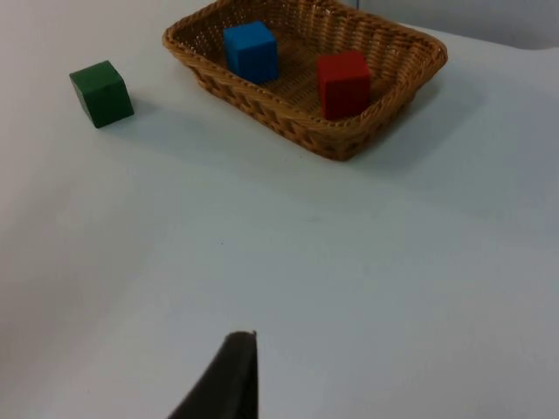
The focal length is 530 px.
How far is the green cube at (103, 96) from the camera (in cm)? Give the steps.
True size: about 6.6 cm
Edge pixels: (91, 66), (113, 121)
Size in the image = sqrt((113 - 91)^2 + (121 - 66)^2) = 59 px
Depth = focal length * true size / size in the image = 530 * 6.6 / 59 = 59.3 cm
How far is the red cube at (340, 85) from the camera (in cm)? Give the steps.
True size: about 5.4 cm
Edge pixels: (319, 89), (370, 80)
Size in the image = sqrt((370 - 319)^2 + (89 - 80)^2) = 52 px
Depth = focal length * true size / size in the image = 530 * 5.4 / 52 = 55.0 cm
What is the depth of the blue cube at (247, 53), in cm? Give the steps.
True size: about 6.0 cm
Edge pixels: (227, 57), (277, 49)
Size in the image = sqrt((277 - 227)^2 + (57 - 49)^2) = 51 px
Depth = focal length * true size / size in the image = 530 * 6.0 / 51 = 62.4 cm
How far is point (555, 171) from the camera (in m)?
0.53
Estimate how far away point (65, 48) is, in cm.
74.6
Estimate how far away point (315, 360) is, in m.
0.42
